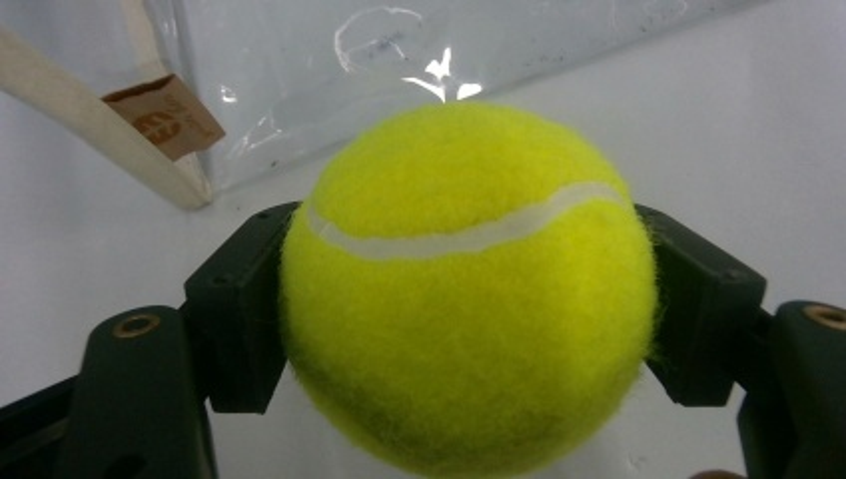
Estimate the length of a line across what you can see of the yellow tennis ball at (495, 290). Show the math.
Real size: about 6.4 cm
Edge pixels: (284, 290), (655, 290)
Size in the image = 655 - 284 = 371 px
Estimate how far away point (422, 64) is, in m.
0.162
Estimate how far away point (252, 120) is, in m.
0.163
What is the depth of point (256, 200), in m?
0.156
